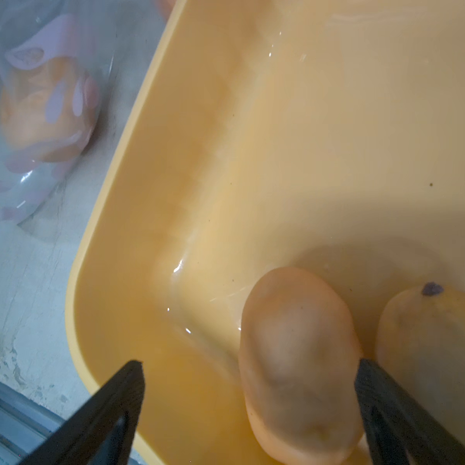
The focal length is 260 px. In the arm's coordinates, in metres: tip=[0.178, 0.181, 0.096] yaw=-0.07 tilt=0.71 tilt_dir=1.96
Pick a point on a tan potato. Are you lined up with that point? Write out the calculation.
Tan potato: at (298, 352)
Going straight down, the gripper lands at: (273, 357)
Error right in the image ≈ 0.012 m
Error up in the image ≈ 0.003 m
Image right, in the arm's axes = (cos(yaw), sin(yaw)) = (cos(-0.07), sin(-0.07)) = (0.998, -0.070)
Image up, in the arm's axes = (-sin(yaw), cos(yaw)) = (0.070, 0.998)
Move = error right × image right + error up × image up = 0.012 × (0.998, -0.070) + 0.003 × (0.070, 0.998) = (0.012, 0.002) m
Target = tip + move = (0.178, 0.181) + (0.012, 0.002) = (0.190, 0.183) m
Distance to move = √(0.012² + 0.002²) = 0.012 m
Lined up (within 0.02 m)? 0.012 < 0.02, so yes
